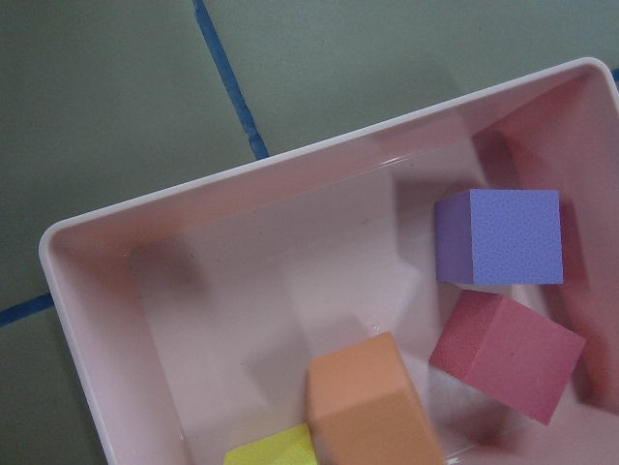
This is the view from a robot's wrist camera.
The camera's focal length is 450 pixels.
### How much distance separates the camera from the spot at (551, 205)?
The range from the camera to the spot at (551, 205) is 295 mm.

### Give the pixel coordinates of the bin.
(289, 156)

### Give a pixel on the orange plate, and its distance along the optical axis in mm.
No orange plate in view, so I can't say.

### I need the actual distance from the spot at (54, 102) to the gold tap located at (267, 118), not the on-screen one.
The camera can't see the gold tap from here.

### How far off is the spot at (250, 349) from the spot at (215, 355)?
The straight-line distance between the spot at (215, 355) and the spot at (250, 349) is 26 mm.

